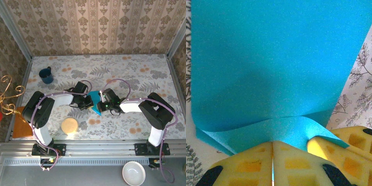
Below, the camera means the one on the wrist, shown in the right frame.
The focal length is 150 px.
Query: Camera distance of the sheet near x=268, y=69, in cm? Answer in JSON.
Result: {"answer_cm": 7.1}
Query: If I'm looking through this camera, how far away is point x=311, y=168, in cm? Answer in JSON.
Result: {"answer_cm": 6.2}
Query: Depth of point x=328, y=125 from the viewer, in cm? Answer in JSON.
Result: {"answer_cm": 13.0}
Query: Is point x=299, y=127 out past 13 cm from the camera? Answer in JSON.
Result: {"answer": false}
